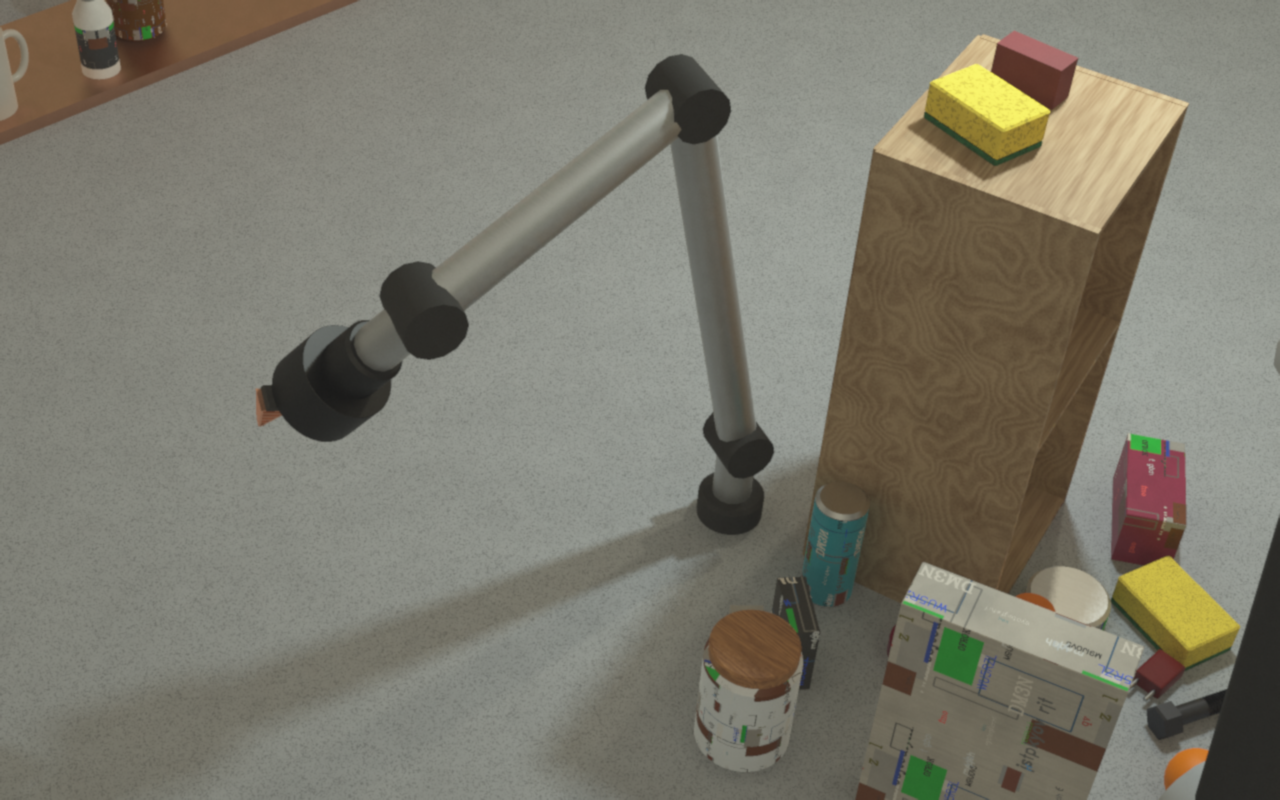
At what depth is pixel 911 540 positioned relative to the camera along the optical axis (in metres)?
1.740

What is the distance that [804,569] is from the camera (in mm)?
1779

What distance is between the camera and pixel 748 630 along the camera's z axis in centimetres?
158.4

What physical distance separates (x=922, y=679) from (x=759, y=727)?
18.9cm

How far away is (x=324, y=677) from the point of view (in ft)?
5.535

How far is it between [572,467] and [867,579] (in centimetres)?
34.3

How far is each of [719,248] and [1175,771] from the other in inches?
24.80

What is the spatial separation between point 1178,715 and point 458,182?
3.709 feet

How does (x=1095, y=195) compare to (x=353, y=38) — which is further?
(x=353, y=38)

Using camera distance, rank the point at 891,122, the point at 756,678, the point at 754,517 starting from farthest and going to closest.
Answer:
the point at 891,122 > the point at 754,517 > the point at 756,678

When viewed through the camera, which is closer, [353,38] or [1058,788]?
[1058,788]

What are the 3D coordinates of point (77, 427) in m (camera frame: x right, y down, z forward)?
(-0.610, 0.030, 1.920)

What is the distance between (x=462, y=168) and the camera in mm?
2320

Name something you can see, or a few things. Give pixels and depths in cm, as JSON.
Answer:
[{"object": "can", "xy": [835, 542], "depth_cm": 172.1}, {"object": "block", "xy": [1034, 68], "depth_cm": 155.3}]

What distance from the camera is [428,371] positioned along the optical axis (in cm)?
202.0

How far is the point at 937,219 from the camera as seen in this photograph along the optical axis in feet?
4.937

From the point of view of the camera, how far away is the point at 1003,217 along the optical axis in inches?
57.81

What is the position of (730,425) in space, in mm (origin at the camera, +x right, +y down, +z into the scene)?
(90, 25, 1761)
